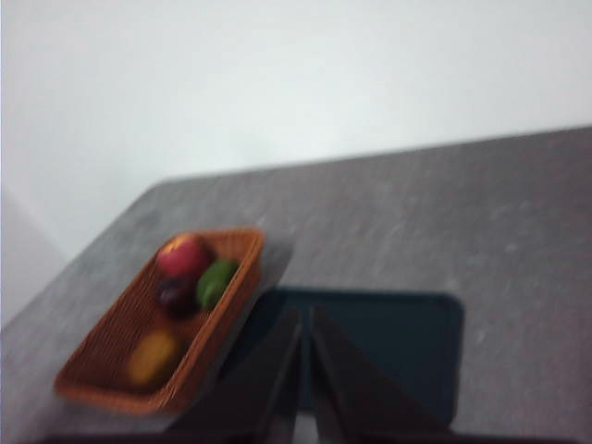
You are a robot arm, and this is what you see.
Roughly how long would you say the green fruit at pixel (215, 281) is?
[A] 7.1cm
[B] 3.8cm
[C] 2.0cm
[D] 1.1cm
Answer: A
